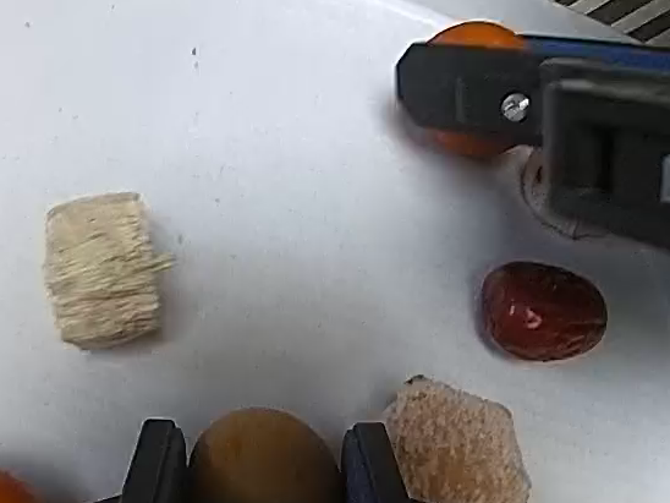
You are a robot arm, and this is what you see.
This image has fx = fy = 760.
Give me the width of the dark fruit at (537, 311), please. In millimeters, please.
My estimate is 20 millimeters.
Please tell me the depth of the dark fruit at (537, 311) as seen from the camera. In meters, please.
Estimated at 0.142 meters.
